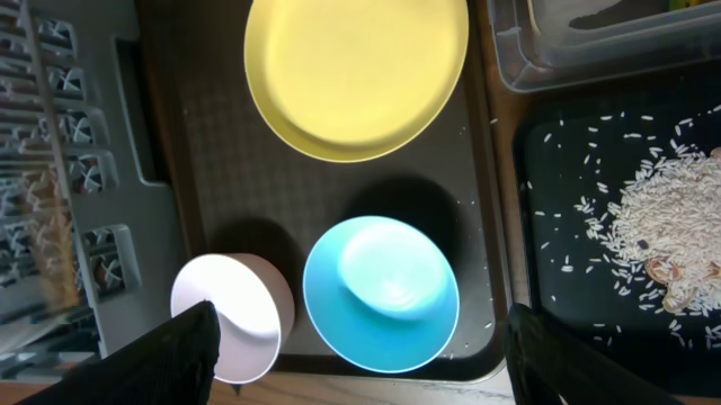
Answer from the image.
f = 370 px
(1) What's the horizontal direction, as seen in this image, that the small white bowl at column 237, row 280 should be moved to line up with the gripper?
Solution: Right.
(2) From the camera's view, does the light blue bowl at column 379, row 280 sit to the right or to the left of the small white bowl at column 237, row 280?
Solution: Right.
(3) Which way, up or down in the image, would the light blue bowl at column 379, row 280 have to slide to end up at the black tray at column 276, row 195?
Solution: Up.
